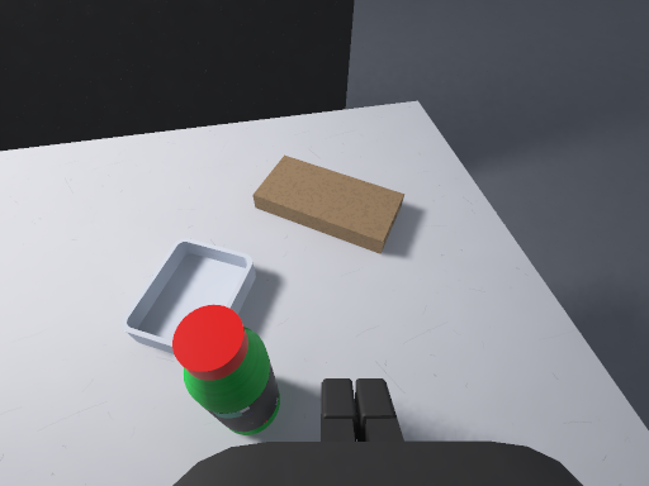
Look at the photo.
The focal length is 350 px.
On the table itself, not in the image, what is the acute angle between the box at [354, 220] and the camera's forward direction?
68 deg
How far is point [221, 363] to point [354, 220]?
207 mm
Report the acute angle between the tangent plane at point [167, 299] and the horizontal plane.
0 deg
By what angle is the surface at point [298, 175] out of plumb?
90 deg
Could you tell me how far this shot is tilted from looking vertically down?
36 deg
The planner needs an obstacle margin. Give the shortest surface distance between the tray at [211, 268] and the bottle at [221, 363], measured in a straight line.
21 mm
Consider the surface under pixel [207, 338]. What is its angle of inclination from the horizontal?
0 deg
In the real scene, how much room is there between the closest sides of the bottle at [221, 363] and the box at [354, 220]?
139 mm
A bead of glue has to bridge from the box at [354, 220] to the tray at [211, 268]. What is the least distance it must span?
64 mm
